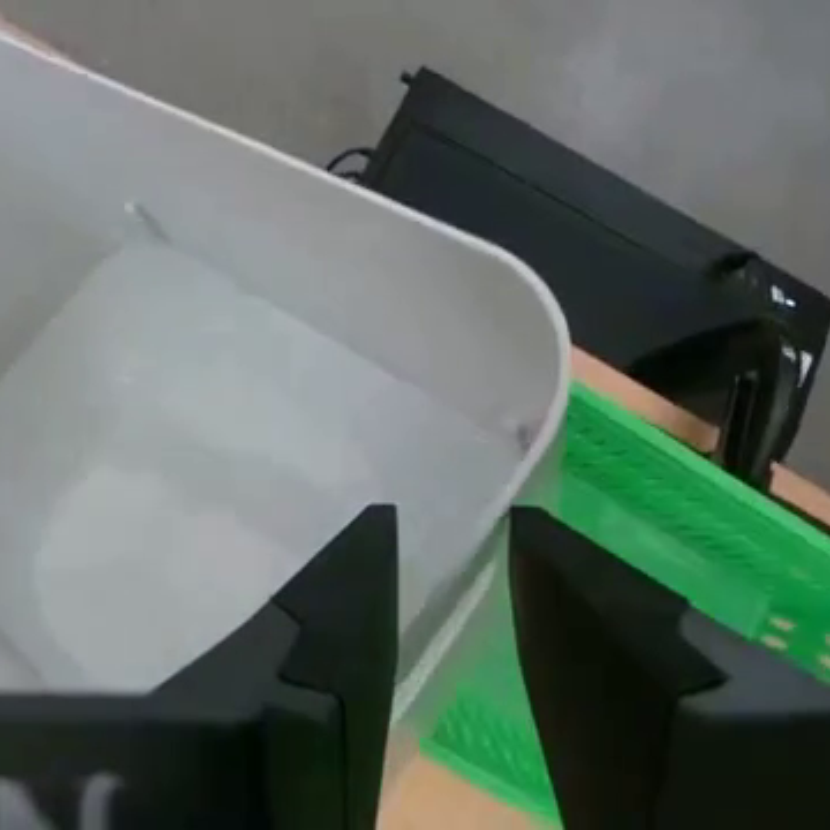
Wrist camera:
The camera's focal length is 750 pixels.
How far forward must the end effector still travel before its fingertips draw level with the green basket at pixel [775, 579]? Tell me briefly.
=> 12.8 centimetres along the approach axis.
In this wrist-cam shot, is the green basket on the left or the right side of the fingers? Tell me briefly.
=> Hmm, right.
